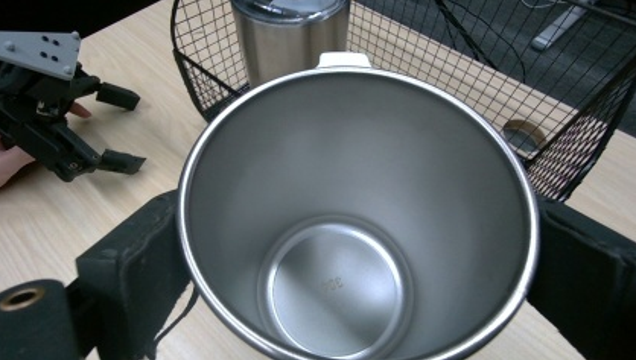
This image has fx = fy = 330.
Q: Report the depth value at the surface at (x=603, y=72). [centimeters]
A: 142.9 cm
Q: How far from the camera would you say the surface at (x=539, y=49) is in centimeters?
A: 146.7 cm
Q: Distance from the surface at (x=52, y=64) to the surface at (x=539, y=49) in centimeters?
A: 177.2 cm
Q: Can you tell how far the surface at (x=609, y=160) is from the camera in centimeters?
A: 37.8 cm
